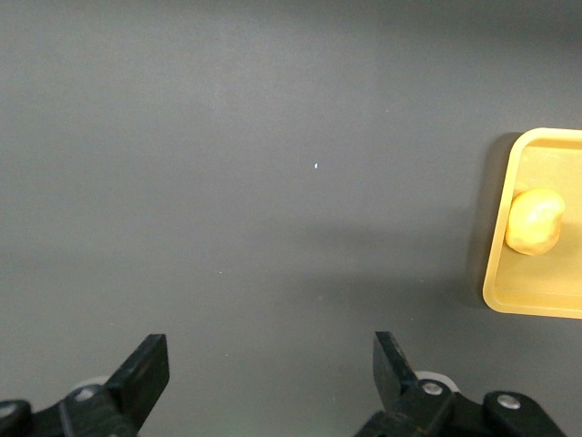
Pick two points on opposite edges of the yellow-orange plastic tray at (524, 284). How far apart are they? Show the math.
True size ≈ 26.2 cm
Opposite edges: (532, 130), (532, 313)
Size in the image = 313 − 130 = 183 px
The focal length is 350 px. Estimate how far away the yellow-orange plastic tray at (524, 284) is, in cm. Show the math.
Depth = focal length × true size ÷ size in the image = 350 × 26.2 ÷ 183 = 50.1 cm
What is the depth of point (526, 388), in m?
0.575
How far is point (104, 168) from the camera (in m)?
0.522
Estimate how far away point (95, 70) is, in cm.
49.1
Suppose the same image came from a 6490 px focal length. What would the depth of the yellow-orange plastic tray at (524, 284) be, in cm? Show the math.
Depth = focal length × true size ÷ size in the image = 6490 × 26.2 ÷ 183 = 929.2 cm
